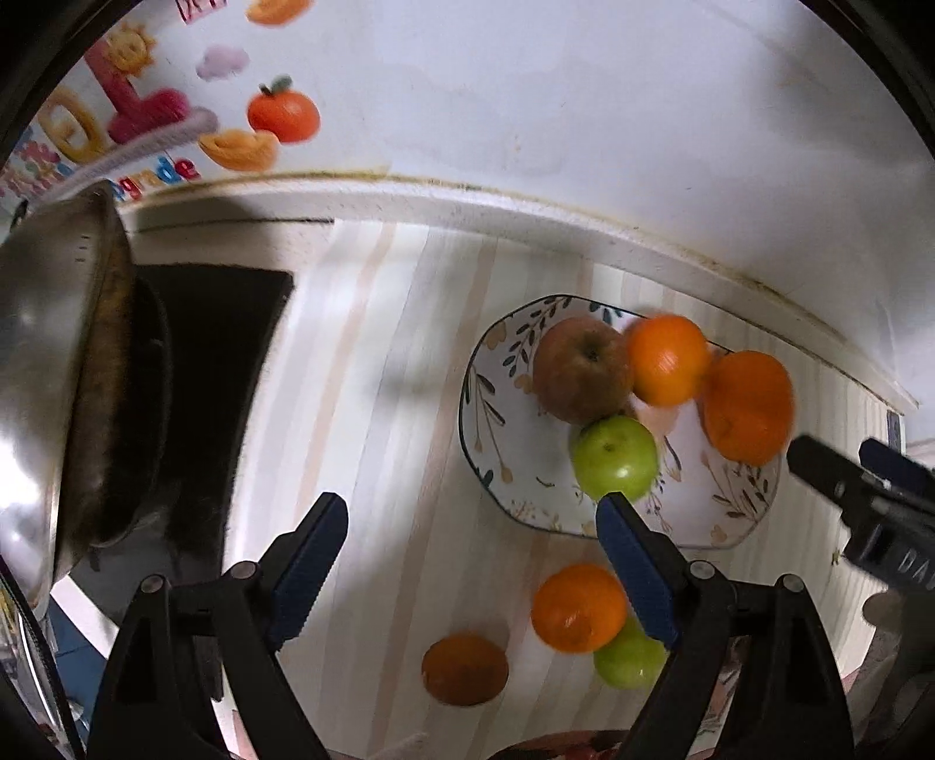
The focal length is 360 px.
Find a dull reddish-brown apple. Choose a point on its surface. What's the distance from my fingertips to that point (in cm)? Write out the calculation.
Where the fingertips would meet: at (469, 489), depth ~ 13.1 cm
Dull reddish-brown apple: at (581, 369), depth ~ 18.8 cm
Ahead = object depth - fingertip depth = 18.8 - 13.1 = 5.7 cm
Right of the fingertips ~ 6.0 cm
Down from the fingertips ~ -5.0 cm
Total distance = sqrt(ahead**2 + right**2 + down**2) = sqrt(5.7**2 + 6.0**2 + (-5.0)**2) = 9.7 cm
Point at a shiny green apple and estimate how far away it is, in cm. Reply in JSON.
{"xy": [613, 456], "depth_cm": 19.1}
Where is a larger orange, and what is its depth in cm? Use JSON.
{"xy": [748, 406], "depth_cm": 18.3}
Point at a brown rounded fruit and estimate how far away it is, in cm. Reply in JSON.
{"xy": [464, 668], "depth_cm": 16.9}
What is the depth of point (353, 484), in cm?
23.2
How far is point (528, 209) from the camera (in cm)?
23.7
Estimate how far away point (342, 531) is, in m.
0.105
